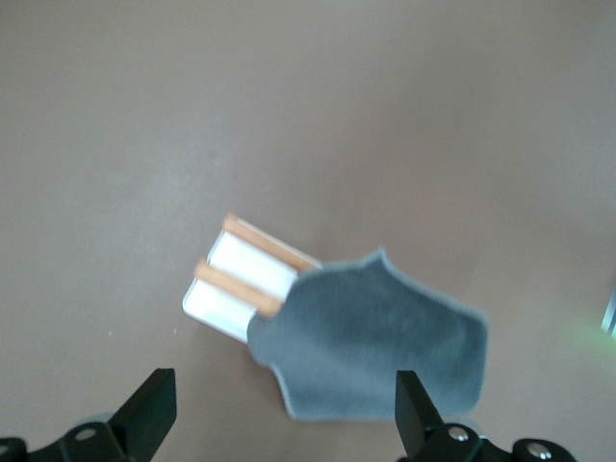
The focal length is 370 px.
d_depth(the point at <138, 169>, the point at <416, 441>) (metres) = 0.244
the point at <397, 48> range from camera (metres) = 0.483
the point at <397, 48> / the point at <450, 16> distance (metres) = 0.114
the point at <450, 16> range from camera (metres) = 0.521
camera depth of the point at <295, 161> (metres) = 0.413
the point at <347, 174> compared to the point at <566, 102>, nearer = point at <347, 174>
